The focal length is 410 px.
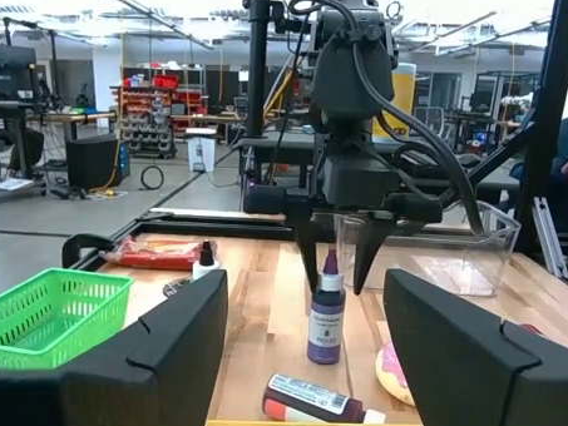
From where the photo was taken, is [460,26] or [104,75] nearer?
[460,26]

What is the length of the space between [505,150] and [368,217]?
0.470m

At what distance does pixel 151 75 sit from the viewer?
4937mm

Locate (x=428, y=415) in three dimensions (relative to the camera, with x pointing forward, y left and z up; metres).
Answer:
(0.085, -0.030, -0.042)

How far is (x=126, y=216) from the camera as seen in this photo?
3629 millimetres

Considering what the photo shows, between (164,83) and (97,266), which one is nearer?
(97,266)

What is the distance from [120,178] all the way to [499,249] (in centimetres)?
472.8

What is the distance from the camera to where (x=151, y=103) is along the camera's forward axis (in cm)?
502.8

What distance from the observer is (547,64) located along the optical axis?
68.1 centimetres

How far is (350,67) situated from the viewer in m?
0.310

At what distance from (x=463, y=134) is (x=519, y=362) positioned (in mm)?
4867

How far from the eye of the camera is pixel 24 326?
41.2 cm

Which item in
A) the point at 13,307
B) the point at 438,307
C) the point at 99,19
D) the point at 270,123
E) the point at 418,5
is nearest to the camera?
the point at 438,307

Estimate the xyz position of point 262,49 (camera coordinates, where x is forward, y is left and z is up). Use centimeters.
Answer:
(114.0, 6.1, 46.1)

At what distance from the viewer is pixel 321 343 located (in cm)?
40.7

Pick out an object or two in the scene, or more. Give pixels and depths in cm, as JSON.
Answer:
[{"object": "upright purple-capped bottle", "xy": [325, 321], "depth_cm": 40.1}]

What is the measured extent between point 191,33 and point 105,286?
492.7 cm

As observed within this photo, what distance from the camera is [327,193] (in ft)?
1.099
